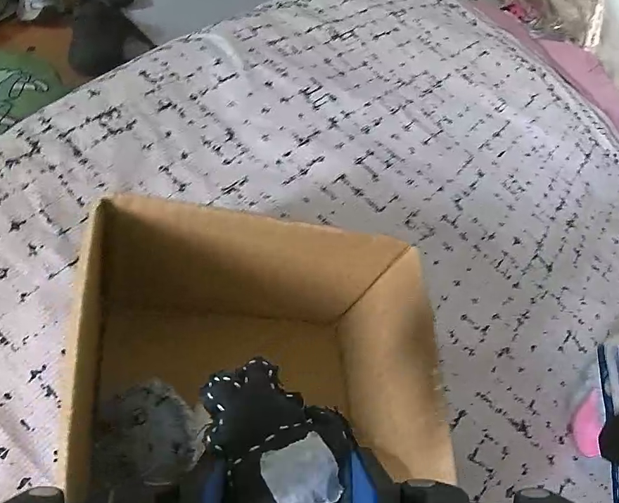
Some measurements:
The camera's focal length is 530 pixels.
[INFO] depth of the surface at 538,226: 45.2 centimetres
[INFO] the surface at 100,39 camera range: 97.1 centimetres
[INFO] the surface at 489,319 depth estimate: 36.6 centimetres
